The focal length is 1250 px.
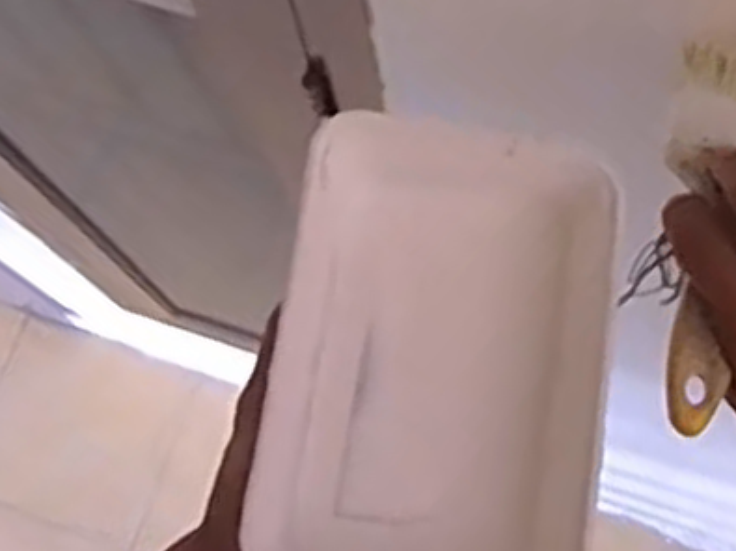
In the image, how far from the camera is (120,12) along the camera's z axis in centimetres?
131.2

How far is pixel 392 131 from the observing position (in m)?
0.462

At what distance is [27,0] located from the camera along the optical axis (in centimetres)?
127.0

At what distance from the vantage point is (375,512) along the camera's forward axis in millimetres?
451

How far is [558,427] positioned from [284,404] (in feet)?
0.324

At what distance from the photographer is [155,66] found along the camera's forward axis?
53.97 inches

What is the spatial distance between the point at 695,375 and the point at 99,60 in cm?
102.3

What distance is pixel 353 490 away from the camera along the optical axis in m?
0.454

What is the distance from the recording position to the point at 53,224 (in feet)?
5.660

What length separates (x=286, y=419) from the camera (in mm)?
424

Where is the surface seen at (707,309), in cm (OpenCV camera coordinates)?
(12.6, 1.3, 45.5)

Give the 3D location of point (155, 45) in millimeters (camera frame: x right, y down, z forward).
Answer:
(-224, -245, 1358)

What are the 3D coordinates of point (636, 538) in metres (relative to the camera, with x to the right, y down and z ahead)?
(0.536, 0.525, 2.471)

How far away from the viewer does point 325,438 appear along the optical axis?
1.502 ft
